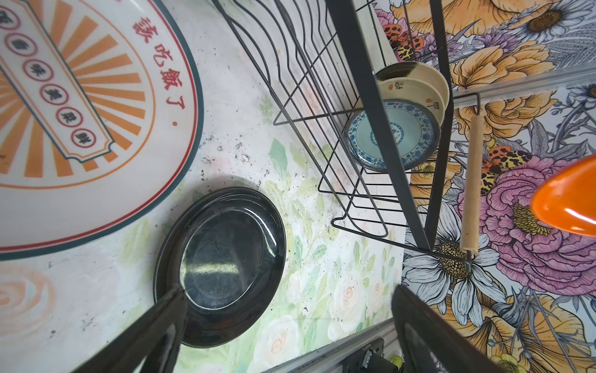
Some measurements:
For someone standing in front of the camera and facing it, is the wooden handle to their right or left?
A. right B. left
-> B. left
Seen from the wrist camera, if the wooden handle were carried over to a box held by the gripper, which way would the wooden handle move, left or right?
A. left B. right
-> A. left
